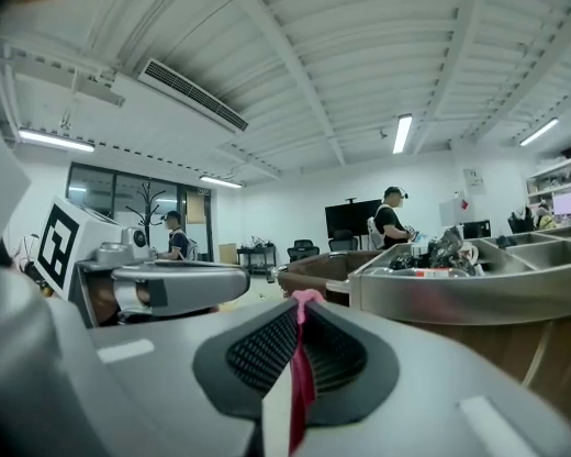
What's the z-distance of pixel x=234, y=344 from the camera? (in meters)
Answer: 0.063 metres
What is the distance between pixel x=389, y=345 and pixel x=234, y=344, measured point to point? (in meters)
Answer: 0.064 metres
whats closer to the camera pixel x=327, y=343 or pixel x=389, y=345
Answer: pixel x=389, y=345
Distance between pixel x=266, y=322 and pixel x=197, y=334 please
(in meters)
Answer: 0.034 metres
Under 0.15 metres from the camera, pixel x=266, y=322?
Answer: yep
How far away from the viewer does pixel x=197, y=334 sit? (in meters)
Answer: 0.064 metres
